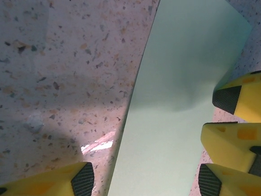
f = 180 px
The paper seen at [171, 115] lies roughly 5.0 centimeters from the fingertips.
